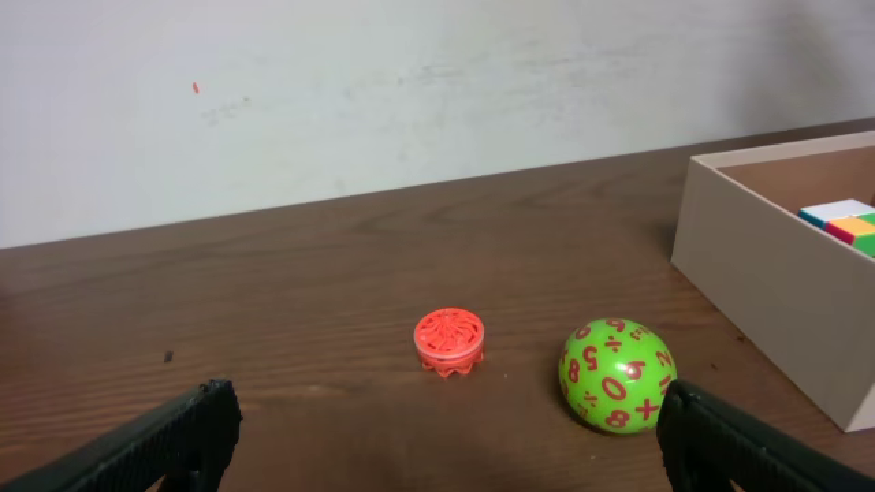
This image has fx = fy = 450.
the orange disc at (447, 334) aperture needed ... 4.9 cm
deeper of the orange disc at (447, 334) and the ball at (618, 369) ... the orange disc
